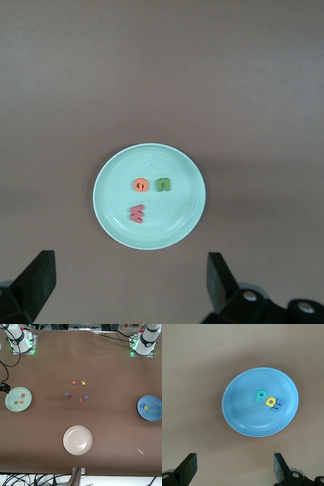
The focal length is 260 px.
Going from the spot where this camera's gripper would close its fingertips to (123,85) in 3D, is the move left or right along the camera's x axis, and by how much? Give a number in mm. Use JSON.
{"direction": "left", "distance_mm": 46}

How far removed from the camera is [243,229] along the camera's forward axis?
0.516 metres

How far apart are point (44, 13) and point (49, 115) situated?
0.159 metres

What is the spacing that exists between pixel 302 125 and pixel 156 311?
464mm

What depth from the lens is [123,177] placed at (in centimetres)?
46.5

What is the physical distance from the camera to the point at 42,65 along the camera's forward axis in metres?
0.417

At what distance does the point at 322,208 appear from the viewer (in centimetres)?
52.3

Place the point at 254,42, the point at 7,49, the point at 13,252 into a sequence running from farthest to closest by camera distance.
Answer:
the point at 13,252 → the point at 254,42 → the point at 7,49

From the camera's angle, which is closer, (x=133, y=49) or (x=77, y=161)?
(x=133, y=49)

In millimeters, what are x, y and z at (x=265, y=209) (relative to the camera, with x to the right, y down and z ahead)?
(200, 92, 511)

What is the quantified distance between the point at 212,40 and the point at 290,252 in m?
0.435

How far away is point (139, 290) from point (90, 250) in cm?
13.3

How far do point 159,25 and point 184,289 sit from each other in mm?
497

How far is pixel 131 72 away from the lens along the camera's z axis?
433 millimetres

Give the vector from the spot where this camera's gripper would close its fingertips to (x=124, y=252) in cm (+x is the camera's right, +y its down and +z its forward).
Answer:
(-5.5, 11.6, 34.0)

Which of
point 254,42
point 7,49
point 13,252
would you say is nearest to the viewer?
point 7,49

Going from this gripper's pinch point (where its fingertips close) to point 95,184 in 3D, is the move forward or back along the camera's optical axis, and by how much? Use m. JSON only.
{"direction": "forward", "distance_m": 0.276}

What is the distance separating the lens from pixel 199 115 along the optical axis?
18.11 inches

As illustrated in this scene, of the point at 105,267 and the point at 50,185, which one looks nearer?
the point at 50,185

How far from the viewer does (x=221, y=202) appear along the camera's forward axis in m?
0.500

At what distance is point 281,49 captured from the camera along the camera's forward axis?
45.0cm

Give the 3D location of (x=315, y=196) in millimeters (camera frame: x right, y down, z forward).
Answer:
(298, 68, 516)

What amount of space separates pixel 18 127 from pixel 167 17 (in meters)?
0.308

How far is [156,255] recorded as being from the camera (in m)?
0.511

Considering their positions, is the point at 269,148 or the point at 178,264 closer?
the point at 269,148

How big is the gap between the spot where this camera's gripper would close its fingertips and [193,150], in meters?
0.329

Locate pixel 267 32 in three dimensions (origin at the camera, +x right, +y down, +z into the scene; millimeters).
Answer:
(176, -216, 442)
